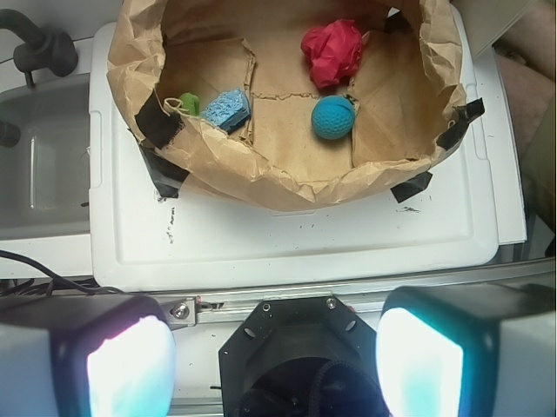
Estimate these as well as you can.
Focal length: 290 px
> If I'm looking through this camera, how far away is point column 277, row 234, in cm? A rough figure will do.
Approximately 29 cm
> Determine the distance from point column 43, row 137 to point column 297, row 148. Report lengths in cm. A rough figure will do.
Approximately 29 cm
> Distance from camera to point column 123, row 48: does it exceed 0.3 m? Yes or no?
No
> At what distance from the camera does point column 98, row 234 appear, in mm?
Approximately 288 mm
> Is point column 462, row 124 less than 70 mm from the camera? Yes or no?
No
